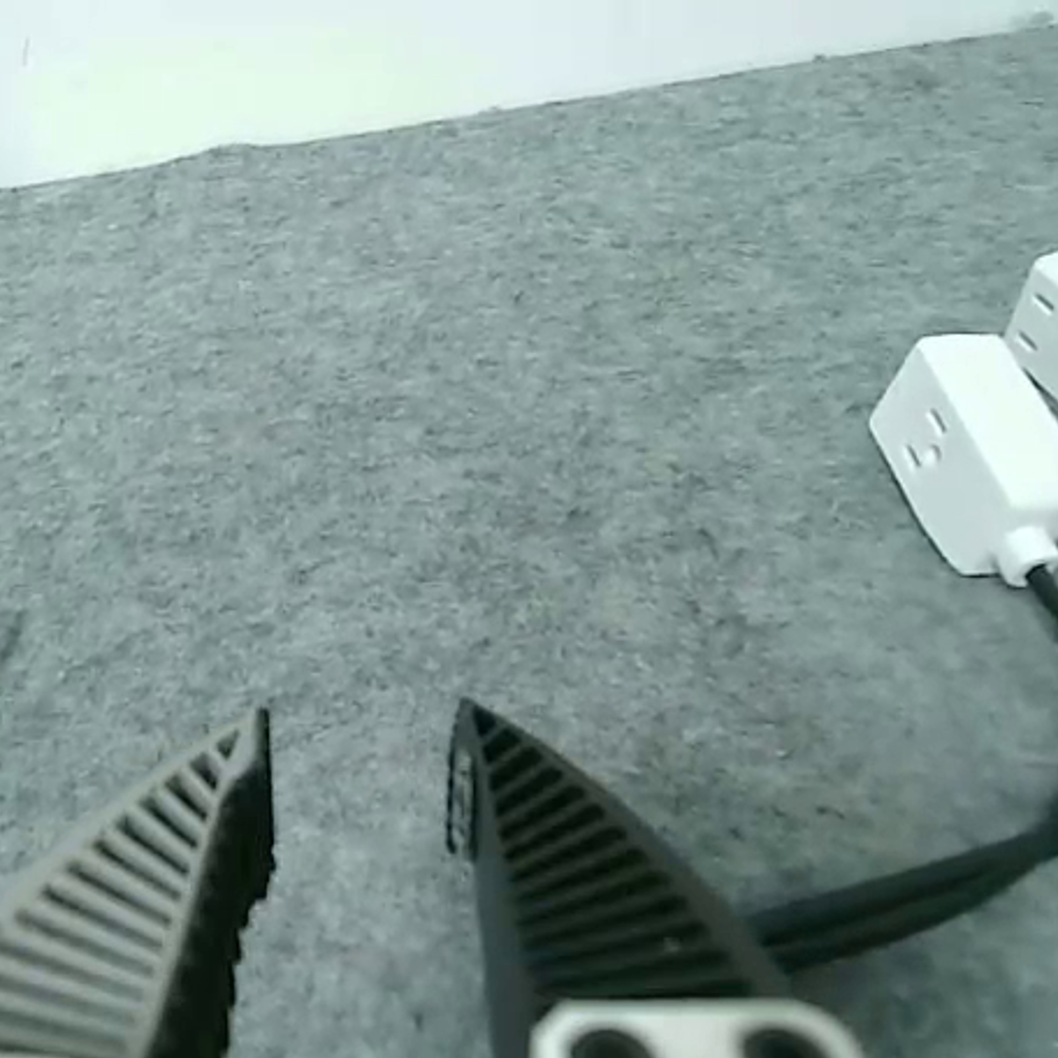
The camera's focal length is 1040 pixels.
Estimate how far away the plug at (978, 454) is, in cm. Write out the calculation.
Real size: about 5.6 cm
Opposite edges: (917, 343), (1039, 564)
Size in pixels = sqrt((1039 - 917)^2 + (564 - 343)^2) = 252 px
Depth = focal length * real size / size in pixels = 1040 * 5.6 / 252 = 23.1 cm
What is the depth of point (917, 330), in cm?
28.9
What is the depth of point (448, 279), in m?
0.34
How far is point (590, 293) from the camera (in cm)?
32.4
